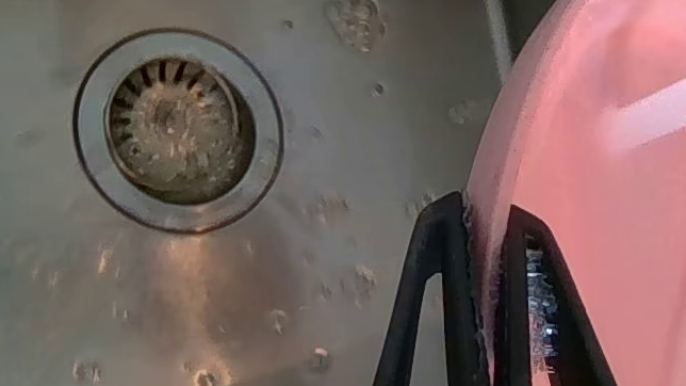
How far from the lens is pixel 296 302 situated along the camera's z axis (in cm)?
41.9

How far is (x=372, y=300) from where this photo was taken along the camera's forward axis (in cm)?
44.2

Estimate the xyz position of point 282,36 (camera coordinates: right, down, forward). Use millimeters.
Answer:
(-34, -92, 428)

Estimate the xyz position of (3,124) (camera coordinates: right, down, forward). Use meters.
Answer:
(-0.164, -0.033, 0.358)

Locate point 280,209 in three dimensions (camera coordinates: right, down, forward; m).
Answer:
(-0.036, 0.010, 0.420)

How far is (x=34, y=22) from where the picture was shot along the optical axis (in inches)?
14.51

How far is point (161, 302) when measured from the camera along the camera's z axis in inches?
15.09

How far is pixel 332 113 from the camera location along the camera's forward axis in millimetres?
439

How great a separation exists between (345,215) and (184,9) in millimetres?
150

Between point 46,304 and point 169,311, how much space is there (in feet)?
0.201

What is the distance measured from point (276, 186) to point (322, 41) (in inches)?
3.75

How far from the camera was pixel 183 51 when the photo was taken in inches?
15.78

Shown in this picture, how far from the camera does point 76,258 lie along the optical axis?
14.43 inches

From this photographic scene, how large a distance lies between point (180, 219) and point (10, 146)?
89 mm

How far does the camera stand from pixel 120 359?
1.218 ft

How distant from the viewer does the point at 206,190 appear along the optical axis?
401 millimetres

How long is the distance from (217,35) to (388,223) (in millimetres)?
153

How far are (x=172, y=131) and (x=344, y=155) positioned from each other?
0.347ft
